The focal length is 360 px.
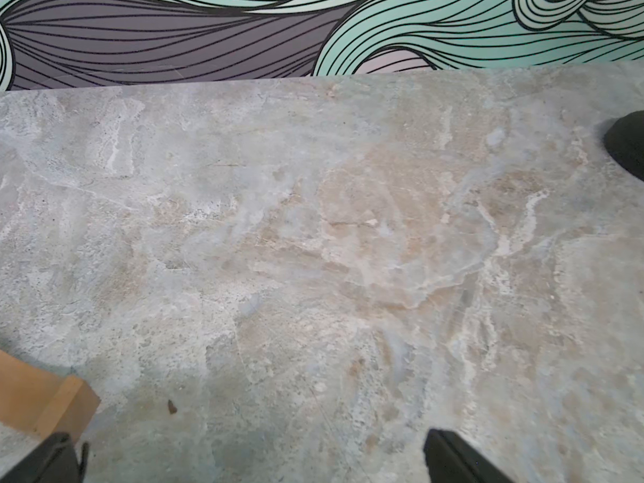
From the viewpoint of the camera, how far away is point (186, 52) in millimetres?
365

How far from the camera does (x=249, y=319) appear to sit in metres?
0.20

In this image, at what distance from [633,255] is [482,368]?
153 mm

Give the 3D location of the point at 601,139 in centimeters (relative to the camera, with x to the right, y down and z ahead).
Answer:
(24.4, -8.6, 38.2)

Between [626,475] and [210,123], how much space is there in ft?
1.09

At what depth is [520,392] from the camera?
0.20m

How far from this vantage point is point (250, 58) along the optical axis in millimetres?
391

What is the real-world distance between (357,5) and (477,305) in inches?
12.84

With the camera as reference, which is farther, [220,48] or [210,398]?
[220,48]

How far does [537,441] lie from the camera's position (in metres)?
0.19

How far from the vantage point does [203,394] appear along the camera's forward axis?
0.17 m

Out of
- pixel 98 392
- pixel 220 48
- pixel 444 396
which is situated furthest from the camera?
pixel 220 48

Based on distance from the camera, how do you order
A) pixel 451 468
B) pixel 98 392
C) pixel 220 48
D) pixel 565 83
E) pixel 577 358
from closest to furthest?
1. pixel 451 468
2. pixel 98 392
3. pixel 577 358
4. pixel 220 48
5. pixel 565 83

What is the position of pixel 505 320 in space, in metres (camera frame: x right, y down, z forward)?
(0.102, 0.043, 0.232)

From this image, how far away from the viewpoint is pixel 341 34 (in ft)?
1.36

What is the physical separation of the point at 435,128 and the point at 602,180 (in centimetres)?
13.1

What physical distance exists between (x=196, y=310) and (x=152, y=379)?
4.2 centimetres

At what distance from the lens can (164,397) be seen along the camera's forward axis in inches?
6.42

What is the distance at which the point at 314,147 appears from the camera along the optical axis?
0.31 meters

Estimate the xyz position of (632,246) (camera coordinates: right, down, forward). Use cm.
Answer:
(20.6, 0.3, 29.2)

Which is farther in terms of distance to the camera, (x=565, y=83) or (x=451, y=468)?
(x=565, y=83)

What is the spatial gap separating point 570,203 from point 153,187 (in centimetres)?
31.5

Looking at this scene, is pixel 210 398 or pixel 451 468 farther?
pixel 210 398
